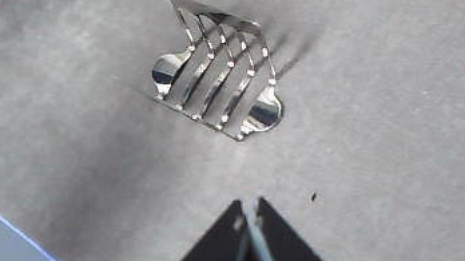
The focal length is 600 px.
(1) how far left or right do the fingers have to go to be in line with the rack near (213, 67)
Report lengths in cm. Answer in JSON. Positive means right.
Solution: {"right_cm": -2.8}
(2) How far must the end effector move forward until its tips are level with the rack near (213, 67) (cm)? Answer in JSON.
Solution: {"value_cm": 33.1}
